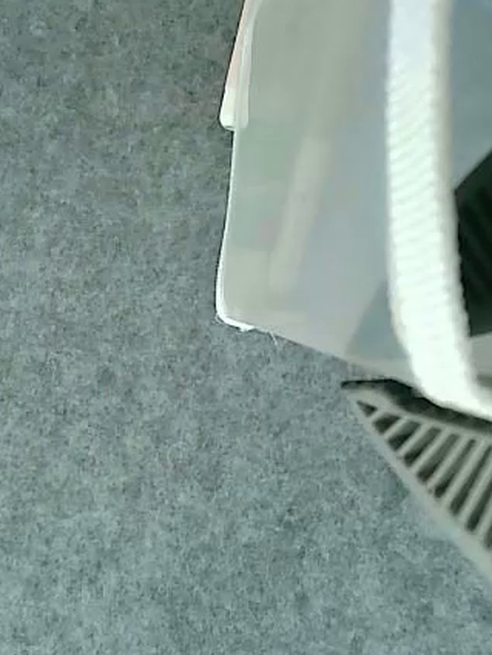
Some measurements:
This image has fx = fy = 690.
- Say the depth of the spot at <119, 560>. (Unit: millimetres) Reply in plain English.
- The spot at <119, 560> has a depth from the camera of 302 mm.
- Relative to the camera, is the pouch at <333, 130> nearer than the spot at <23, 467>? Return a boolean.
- True
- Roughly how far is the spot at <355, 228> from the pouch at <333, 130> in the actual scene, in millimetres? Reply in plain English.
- The distance from the spot at <355, 228> to the pouch at <333, 130> is 40 mm.
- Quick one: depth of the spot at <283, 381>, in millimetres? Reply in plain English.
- The distance between the camera and the spot at <283, 381> comes out to 284 mm.
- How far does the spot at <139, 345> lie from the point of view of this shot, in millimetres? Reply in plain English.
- The distance between the lens and the spot at <139, 345> is 302 mm.
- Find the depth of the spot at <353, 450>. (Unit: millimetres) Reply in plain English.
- The distance between the camera and the spot at <353, 450> comes out to 274 mm.
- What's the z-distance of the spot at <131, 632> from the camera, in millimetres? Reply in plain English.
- In camera coordinates, the spot at <131, 632> has a depth of 299 mm.
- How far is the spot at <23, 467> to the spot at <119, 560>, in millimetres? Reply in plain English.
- The actual distance between the spot at <23, 467> and the spot at <119, 560> is close to 59 mm.
